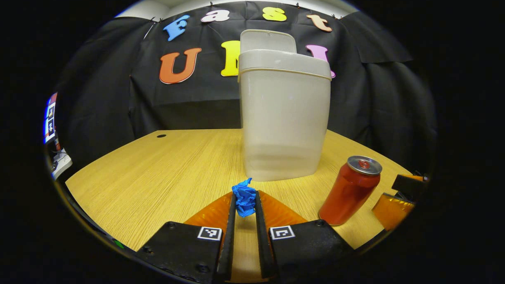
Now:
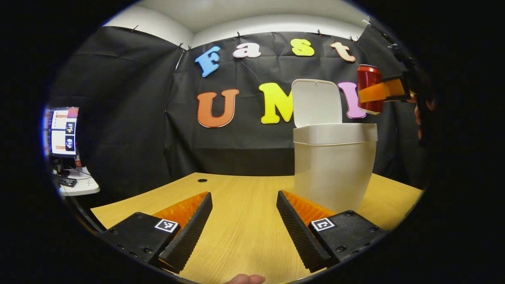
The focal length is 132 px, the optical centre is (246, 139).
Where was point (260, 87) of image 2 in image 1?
[222, 44]
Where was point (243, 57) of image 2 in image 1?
[210, 21]
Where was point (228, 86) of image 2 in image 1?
[192, 46]
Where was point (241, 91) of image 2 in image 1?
[204, 49]
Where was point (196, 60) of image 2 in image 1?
[165, 28]
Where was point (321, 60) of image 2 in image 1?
[292, 25]
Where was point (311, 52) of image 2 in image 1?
[283, 18]
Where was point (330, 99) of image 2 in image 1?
[284, 47]
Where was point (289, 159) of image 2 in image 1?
hidden
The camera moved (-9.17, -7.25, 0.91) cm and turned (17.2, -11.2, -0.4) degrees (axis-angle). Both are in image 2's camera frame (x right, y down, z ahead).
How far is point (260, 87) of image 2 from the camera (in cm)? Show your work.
In image 1: (222, 44)
Lens distortion: too large to triangulate
Depth by eye ≈ 74.3 cm
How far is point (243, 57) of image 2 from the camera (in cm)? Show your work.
In image 1: (210, 21)
Lens distortion: too large to triangulate
Depth by eye ≈ 80.0 cm
